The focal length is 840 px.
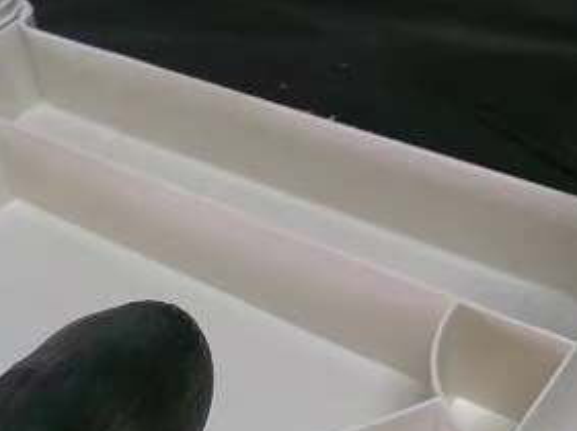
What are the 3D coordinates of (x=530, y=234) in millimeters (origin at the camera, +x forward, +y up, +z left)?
(219, -5, -66)

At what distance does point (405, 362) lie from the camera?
20.4 cm

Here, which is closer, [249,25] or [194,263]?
[194,263]

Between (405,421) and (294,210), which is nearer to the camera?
(405,421)

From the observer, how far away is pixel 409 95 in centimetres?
31.3

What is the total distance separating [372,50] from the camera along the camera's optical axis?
1.125ft

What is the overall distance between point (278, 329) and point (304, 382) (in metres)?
0.022

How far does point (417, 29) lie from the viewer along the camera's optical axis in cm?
35.6

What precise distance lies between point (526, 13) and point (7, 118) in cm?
22.0

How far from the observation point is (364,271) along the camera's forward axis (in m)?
0.207

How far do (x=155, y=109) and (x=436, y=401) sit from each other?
156mm

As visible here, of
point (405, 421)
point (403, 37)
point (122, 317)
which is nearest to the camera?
point (122, 317)

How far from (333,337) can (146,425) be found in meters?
0.135

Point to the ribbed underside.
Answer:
[128,294]

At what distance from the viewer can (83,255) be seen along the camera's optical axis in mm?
255

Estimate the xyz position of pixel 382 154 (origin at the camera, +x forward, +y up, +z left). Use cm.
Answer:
(24.2, 1.7, -2.8)

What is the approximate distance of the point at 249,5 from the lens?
381 millimetres

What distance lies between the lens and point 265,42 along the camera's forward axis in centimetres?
35.4
